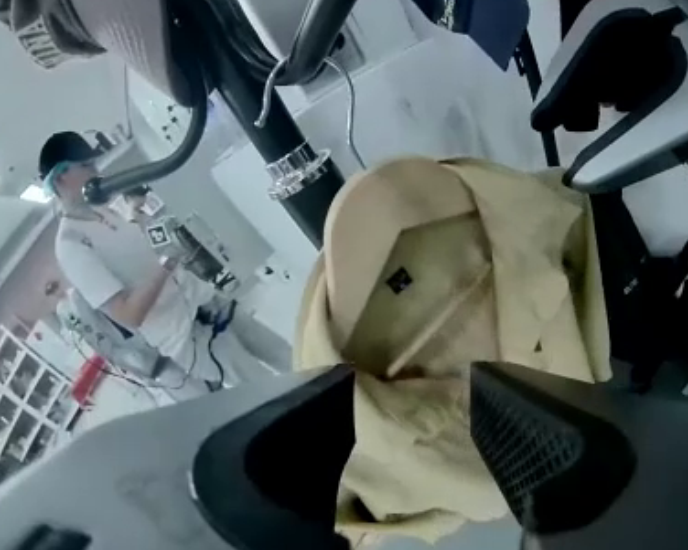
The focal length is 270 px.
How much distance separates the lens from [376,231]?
158 mm

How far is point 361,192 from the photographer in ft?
0.48

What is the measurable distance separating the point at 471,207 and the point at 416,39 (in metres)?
0.59

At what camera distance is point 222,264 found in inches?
35.26

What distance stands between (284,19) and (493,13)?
0.32 m

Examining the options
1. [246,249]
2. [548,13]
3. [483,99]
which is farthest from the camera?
[246,249]

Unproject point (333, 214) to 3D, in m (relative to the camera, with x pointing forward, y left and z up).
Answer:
(0.151, 0.006, 0.033)

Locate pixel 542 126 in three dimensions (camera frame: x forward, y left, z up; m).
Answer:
(0.128, -0.123, 0.092)

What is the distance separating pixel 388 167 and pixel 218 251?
0.85 m

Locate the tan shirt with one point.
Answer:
[452,293]

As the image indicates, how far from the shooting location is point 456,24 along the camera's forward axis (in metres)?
0.25

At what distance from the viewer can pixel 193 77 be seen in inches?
5.29

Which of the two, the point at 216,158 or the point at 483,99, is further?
the point at 216,158

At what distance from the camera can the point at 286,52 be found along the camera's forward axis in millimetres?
353

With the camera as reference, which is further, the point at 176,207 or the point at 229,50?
the point at 176,207

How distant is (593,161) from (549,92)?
0.06 meters

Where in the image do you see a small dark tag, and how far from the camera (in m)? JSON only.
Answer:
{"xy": [394, 282], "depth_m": 0.198}

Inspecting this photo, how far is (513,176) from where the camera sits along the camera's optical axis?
161 millimetres

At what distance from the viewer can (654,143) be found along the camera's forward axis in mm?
60
